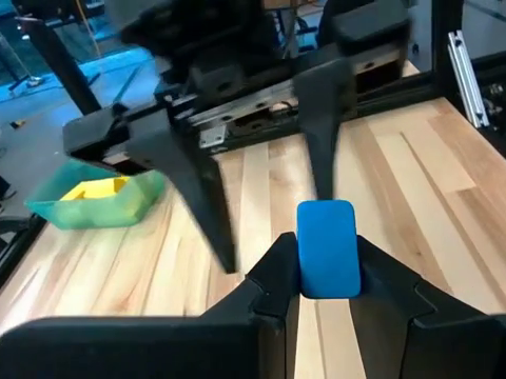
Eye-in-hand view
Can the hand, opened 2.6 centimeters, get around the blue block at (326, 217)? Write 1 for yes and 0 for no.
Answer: 1
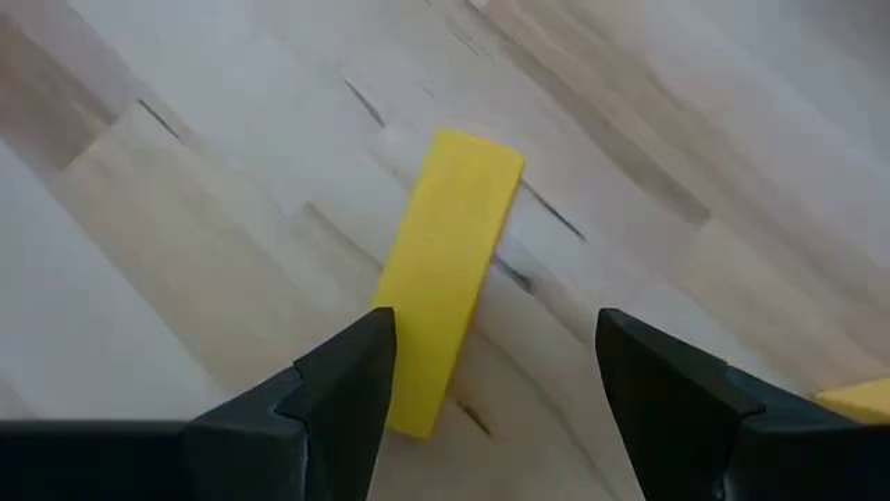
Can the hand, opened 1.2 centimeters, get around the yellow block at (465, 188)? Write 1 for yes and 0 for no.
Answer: 0
